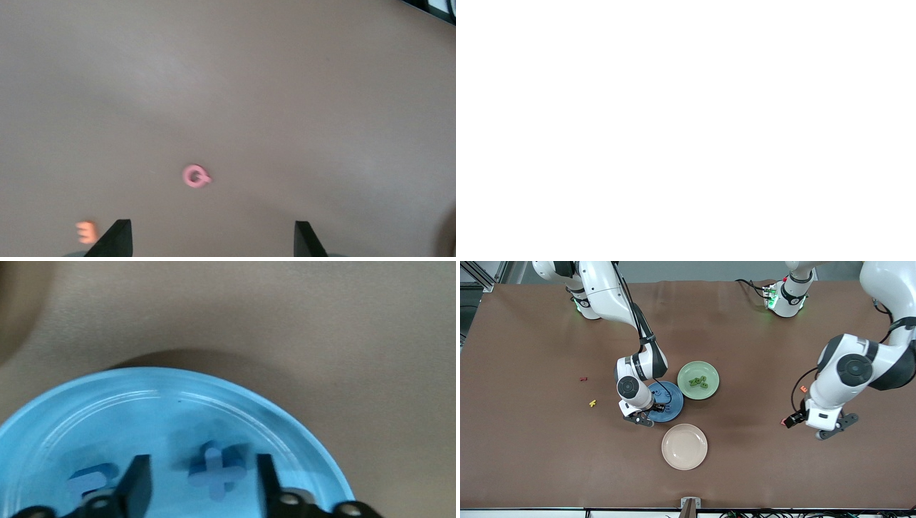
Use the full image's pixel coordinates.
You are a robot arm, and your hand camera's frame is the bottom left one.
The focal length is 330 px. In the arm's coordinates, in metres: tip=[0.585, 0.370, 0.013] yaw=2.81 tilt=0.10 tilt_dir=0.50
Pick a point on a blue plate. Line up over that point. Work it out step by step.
Blue plate: at (26, 434)
Going straight down, the gripper lands at: (203, 465)
Gap right in the picture ≈ -0.088 m
Gap up in the picture ≈ 0.018 m
Picture right, in the arm's axes = (cos(yaw), sin(yaw)) = (cos(2.81), sin(2.81)) = (-0.946, 0.326)
Picture up, in the arm's axes = (-sin(yaw), cos(yaw)) = (-0.326, -0.946)
Move = gap right · picture right + gap up · picture up = -0.088 · (-0.946, 0.326) + 0.018 · (-0.326, -0.946) = (0.077, -0.046) m
New position = tip + move = (0.585, 0.370) + (0.077, -0.046) = (0.662, 0.324) m
Length of the move = √(0.077² + (-0.046)²) = 0.090 m
Lined up already (within 0.02 m)? 0.090 ≥ 0.02, so no
